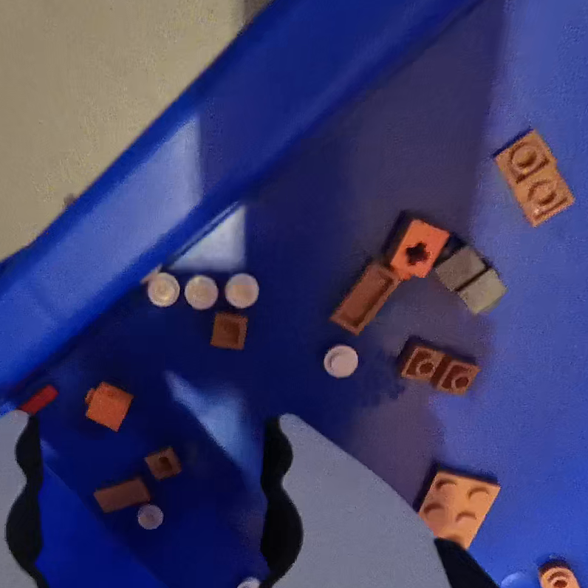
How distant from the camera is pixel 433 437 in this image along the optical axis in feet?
0.528

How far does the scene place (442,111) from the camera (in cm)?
14.2

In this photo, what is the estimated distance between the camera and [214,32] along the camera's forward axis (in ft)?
0.458

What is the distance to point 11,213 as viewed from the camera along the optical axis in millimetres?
148

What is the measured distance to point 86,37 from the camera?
0.139 meters

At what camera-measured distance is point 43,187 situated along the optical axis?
14.6 centimetres

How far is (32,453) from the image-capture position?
0.358 feet

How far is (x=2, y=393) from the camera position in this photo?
10.7 cm
